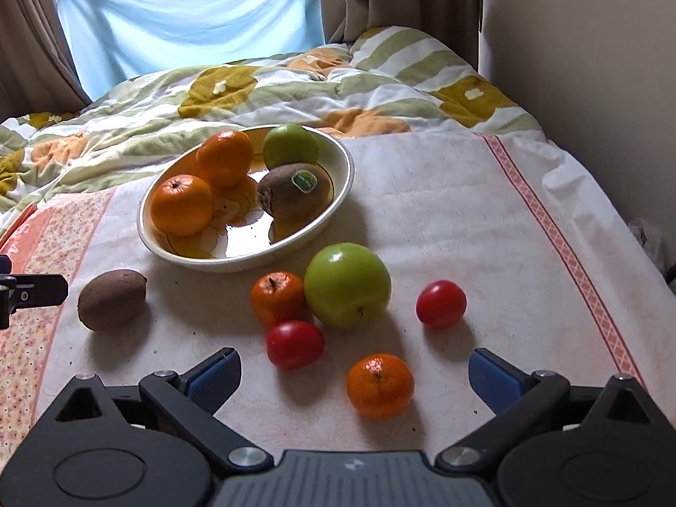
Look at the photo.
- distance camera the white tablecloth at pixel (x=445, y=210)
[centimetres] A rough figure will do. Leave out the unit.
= 31
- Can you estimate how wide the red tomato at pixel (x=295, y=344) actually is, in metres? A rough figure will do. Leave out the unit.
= 0.04
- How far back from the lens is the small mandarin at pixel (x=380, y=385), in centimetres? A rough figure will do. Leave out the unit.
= 18
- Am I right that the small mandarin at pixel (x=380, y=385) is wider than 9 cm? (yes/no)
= no
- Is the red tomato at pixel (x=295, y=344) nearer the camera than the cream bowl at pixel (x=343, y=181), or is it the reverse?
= red tomato
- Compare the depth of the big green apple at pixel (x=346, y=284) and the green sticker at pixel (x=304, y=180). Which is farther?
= green sticker
